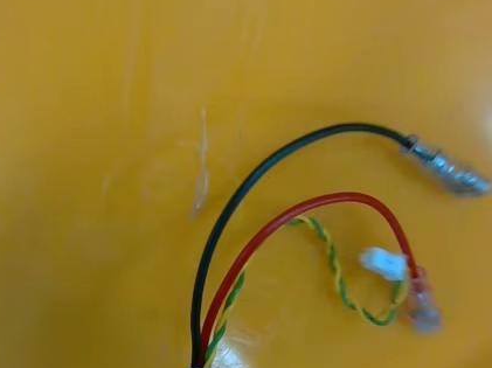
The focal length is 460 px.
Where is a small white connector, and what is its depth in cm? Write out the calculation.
Location: (393, 268)
Edge pixels: (363, 252), (405, 273)
Apparent size = √((405 - 363)² + (273 - 252)²) = 47 px
Actual size ≈ 1.2 cm
Depth = focal length × actual size / apparent size = 460 × 1.2 / 47 = 11.7 cm
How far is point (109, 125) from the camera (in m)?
0.100
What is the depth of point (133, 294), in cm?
11.6
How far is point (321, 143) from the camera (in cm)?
10.5
